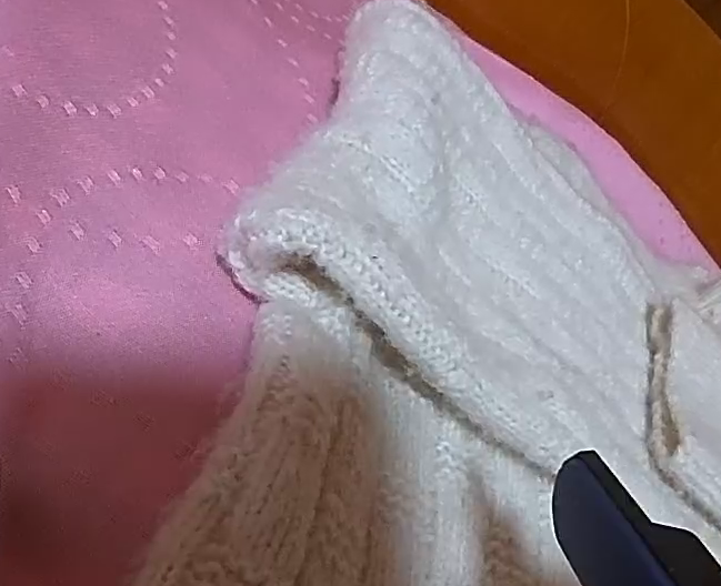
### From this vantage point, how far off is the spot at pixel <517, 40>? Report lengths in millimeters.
421 mm

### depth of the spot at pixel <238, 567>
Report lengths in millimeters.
106 mm

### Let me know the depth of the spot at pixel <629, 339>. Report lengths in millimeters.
216 mm

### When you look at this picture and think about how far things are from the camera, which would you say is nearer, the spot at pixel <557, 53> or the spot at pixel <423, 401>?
the spot at pixel <423, 401>

